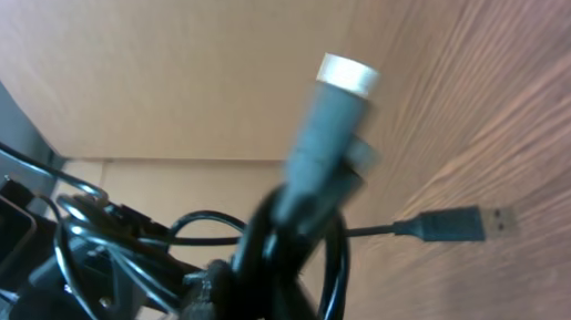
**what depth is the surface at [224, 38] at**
69.7 cm

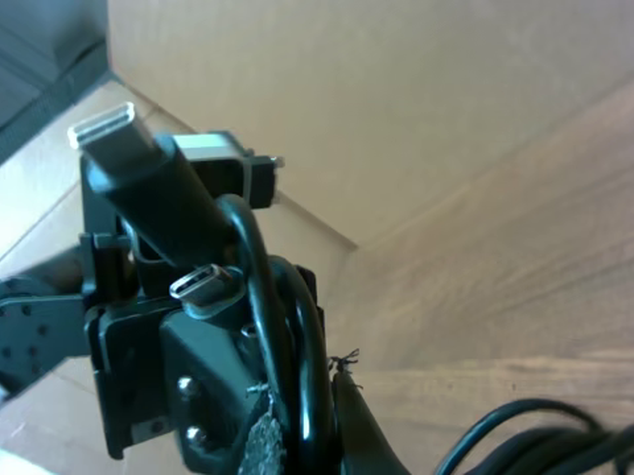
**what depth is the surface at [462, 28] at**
57.0 cm

